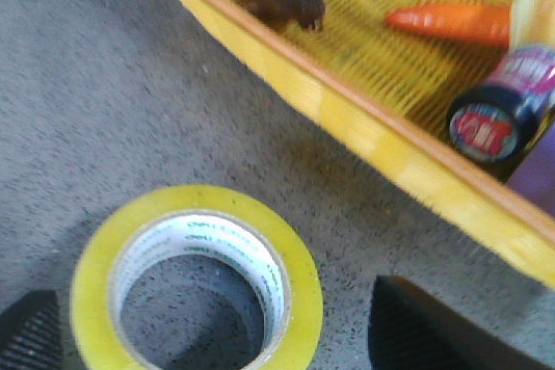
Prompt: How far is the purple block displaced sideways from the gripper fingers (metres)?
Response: 0.16m right

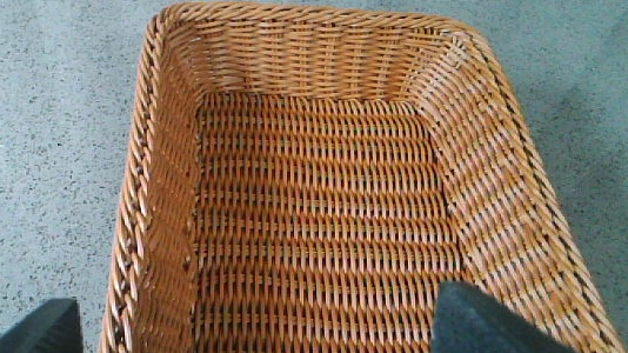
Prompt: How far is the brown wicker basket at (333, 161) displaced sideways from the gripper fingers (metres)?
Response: 0.05m right

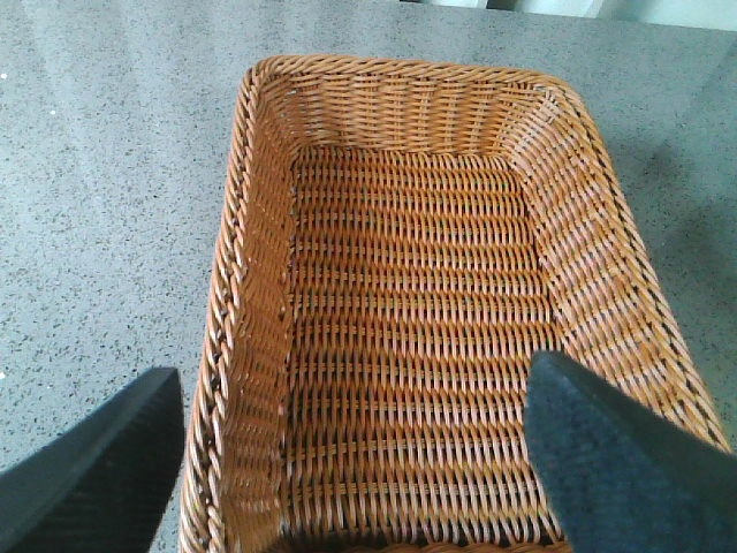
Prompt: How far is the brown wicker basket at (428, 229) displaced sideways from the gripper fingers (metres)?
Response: 0.05m right

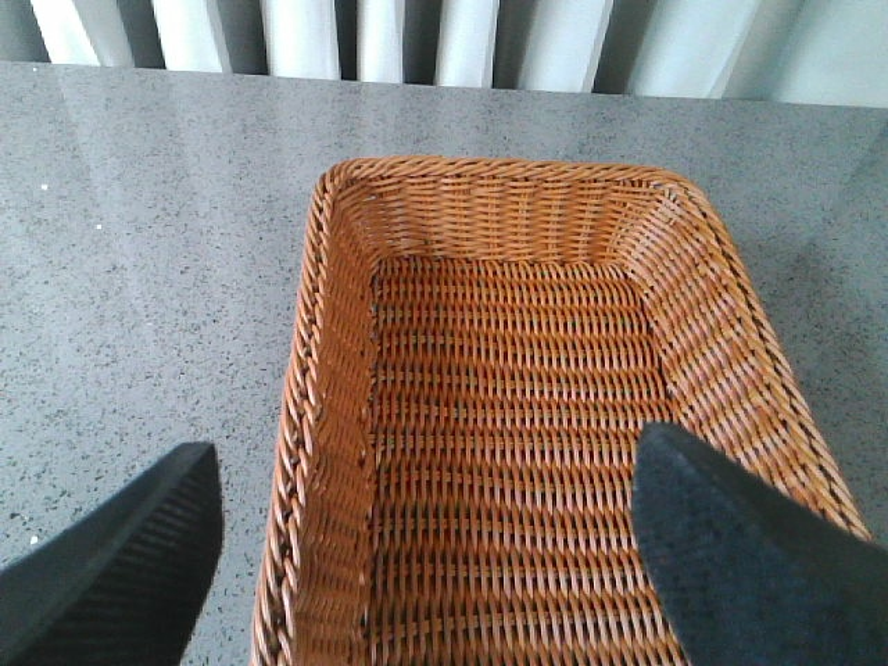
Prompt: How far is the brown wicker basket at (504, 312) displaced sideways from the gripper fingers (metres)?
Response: 0.04m right

